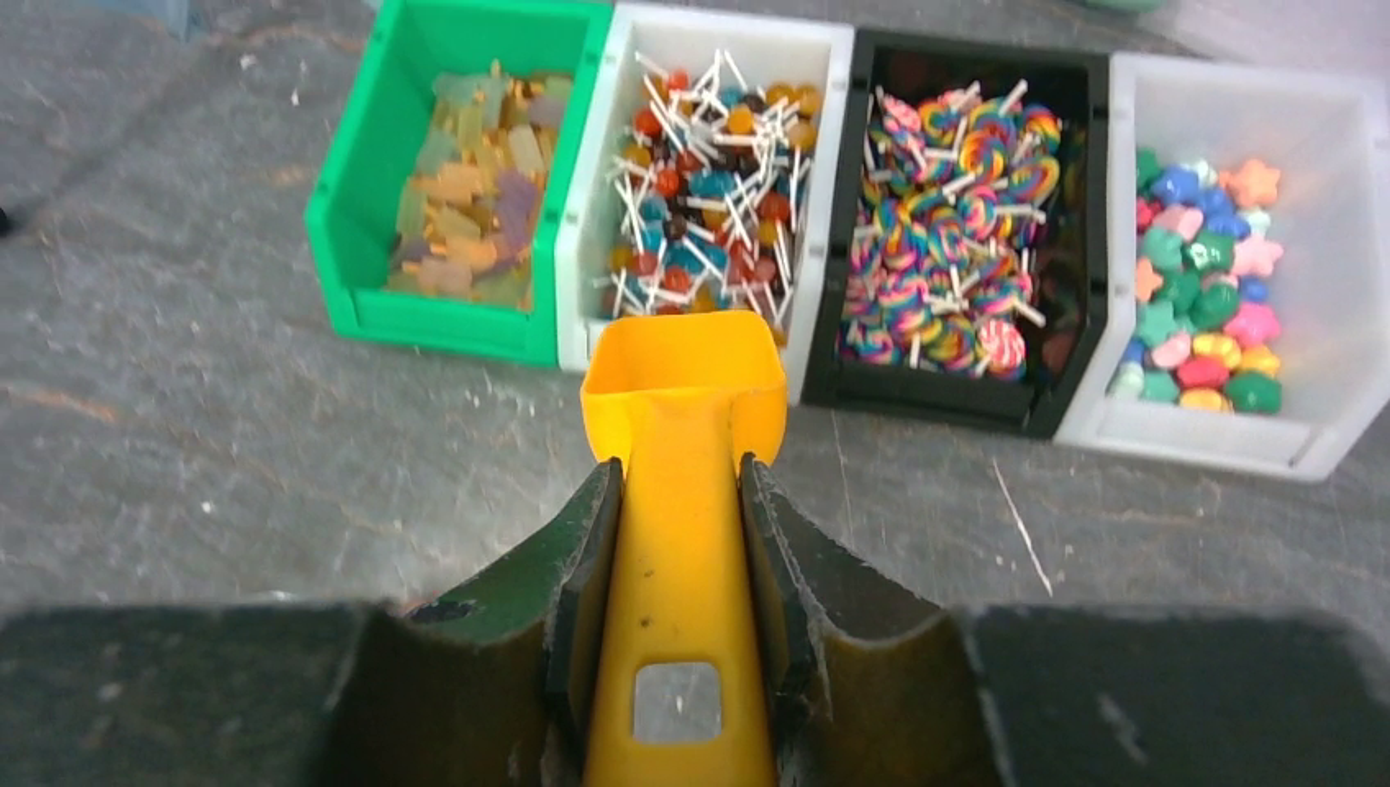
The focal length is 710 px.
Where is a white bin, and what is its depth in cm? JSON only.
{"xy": [1218, 113], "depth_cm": 34.4}
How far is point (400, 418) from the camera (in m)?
0.38
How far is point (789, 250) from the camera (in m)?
0.37
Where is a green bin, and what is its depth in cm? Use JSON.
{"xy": [436, 36], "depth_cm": 37.9}
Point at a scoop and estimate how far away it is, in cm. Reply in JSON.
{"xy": [682, 394], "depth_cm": 17.4}
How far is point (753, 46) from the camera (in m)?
0.35
